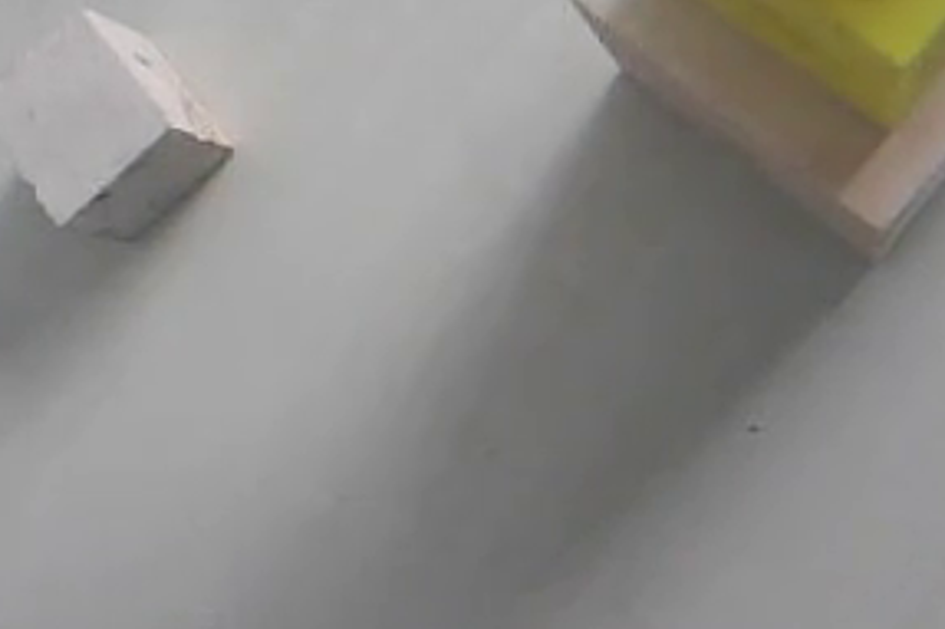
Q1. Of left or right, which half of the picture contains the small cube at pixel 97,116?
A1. Left.

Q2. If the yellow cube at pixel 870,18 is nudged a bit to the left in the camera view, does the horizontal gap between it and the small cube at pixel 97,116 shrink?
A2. Yes.

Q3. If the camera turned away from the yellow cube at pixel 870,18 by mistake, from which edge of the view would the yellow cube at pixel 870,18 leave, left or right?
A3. Right.

